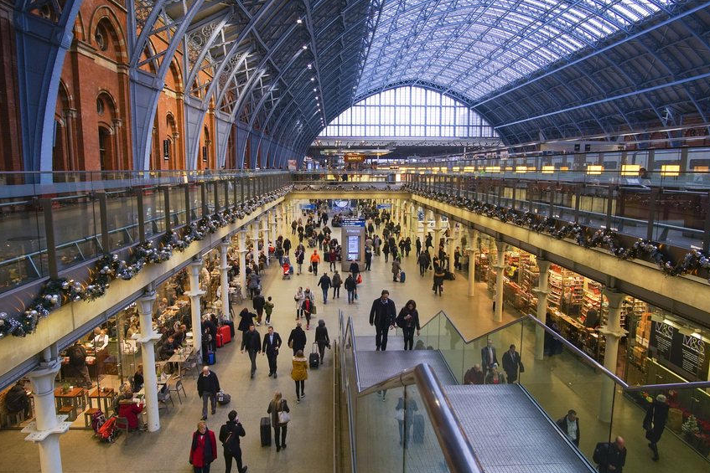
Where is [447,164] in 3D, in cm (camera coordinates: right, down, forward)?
(464, -364, 2397)

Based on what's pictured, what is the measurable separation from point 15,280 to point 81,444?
5.52 meters

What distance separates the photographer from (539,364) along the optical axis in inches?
207

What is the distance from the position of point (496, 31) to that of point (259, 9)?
38.5 meters

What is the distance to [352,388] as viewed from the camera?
24.4 feet

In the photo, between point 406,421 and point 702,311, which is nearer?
point 406,421

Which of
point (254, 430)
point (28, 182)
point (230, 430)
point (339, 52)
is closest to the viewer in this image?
point (28, 182)

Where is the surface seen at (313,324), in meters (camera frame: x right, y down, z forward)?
(-1.36, 2.85, 15.38)

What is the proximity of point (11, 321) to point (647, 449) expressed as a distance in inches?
216

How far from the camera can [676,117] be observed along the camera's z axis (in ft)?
137

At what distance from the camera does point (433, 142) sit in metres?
76.6

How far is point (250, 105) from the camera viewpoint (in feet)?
129

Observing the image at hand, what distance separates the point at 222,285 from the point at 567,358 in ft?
37.6

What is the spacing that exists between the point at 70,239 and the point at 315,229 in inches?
1356

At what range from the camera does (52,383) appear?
566cm

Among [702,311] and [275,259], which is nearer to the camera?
[702,311]

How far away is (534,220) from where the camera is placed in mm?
10756

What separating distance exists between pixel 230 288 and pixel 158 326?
183 inches

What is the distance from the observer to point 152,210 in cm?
788

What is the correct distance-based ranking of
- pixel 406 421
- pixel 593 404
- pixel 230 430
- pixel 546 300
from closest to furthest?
pixel 406 421 → pixel 593 404 → pixel 230 430 → pixel 546 300

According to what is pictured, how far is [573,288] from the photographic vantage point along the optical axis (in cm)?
1376

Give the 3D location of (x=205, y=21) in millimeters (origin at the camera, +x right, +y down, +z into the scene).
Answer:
(-6108, -8816, 19274)

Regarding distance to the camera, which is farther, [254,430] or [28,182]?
[254,430]
